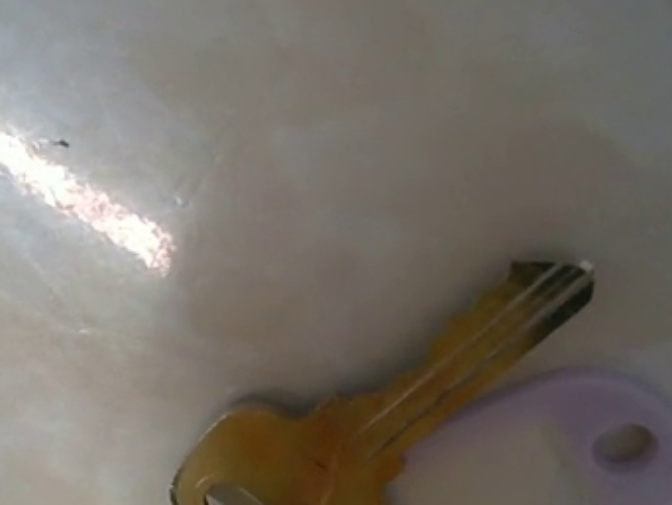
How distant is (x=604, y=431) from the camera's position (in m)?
0.084

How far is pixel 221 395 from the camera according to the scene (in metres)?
0.086

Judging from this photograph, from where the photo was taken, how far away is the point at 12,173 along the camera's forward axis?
76 millimetres

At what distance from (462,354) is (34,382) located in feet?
0.160

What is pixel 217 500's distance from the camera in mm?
87

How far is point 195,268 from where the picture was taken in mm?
80

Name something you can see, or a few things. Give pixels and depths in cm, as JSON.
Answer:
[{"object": "loose key", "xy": [352, 427], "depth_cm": 8.4}]

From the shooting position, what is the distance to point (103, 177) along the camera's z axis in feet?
0.249

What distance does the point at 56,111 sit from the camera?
7.3 centimetres

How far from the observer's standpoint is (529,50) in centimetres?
6.8

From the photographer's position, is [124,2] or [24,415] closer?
[124,2]

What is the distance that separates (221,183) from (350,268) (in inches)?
0.61

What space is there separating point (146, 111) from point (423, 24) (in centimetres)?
2.6

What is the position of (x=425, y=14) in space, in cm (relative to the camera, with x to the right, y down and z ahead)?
(0.8, -2.0, 6.8)

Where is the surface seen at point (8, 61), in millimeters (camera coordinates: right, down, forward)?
(-31, -18, 72)

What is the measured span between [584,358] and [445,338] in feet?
0.048
